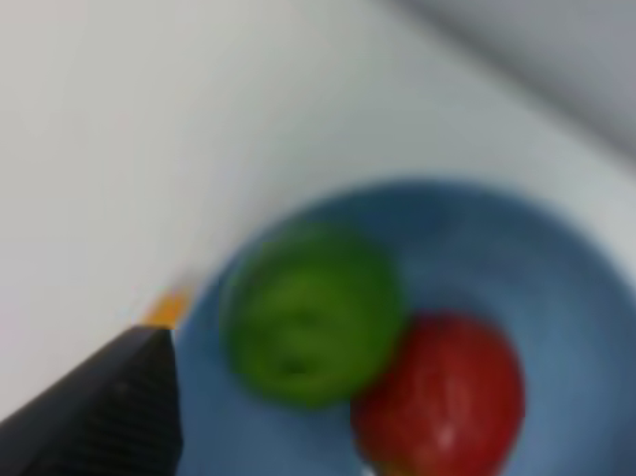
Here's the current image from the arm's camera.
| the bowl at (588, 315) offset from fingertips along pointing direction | 200 mm. |
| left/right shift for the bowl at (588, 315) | Right 61 mm. |
